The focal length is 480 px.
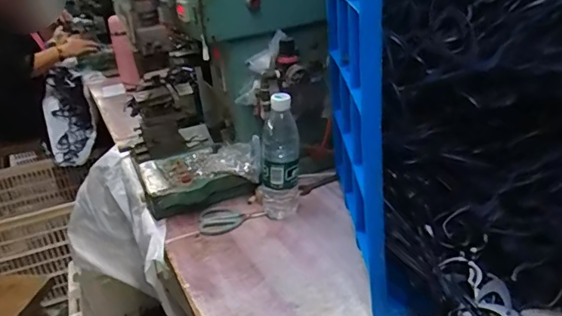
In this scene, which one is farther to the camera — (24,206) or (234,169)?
(24,206)

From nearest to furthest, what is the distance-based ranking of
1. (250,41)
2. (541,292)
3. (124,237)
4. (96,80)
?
(541,292), (250,41), (124,237), (96,80)

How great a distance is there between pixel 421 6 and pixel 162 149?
2.158 feet

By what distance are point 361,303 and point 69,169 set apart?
166.0cm

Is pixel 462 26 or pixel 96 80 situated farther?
pixel 96 80

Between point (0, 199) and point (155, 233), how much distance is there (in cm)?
149.2

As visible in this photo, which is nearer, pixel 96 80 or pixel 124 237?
pixel 124 237

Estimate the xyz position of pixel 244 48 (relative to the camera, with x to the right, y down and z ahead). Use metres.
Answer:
(-0.067, -0.199, 0.867)

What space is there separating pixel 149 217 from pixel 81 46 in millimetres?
1540

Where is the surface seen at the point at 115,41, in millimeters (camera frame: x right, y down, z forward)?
(-612, -431, 1757)

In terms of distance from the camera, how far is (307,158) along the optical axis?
40.36 inches

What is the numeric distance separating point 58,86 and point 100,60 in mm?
284

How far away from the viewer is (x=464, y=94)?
1.852 feet

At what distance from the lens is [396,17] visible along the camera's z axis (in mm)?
655

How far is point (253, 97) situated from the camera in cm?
89.0

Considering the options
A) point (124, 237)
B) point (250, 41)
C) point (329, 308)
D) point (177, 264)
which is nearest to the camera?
point (329, 308)

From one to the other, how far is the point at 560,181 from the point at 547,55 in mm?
165

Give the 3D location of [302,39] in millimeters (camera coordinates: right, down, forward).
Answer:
(40, -220, 886)

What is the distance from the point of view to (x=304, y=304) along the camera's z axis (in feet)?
2.238

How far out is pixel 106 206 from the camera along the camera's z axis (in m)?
1.255

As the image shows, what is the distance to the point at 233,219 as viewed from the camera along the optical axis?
88.3 cm

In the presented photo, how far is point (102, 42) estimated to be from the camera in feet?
7.285

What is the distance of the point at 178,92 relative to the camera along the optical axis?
1.021 meters
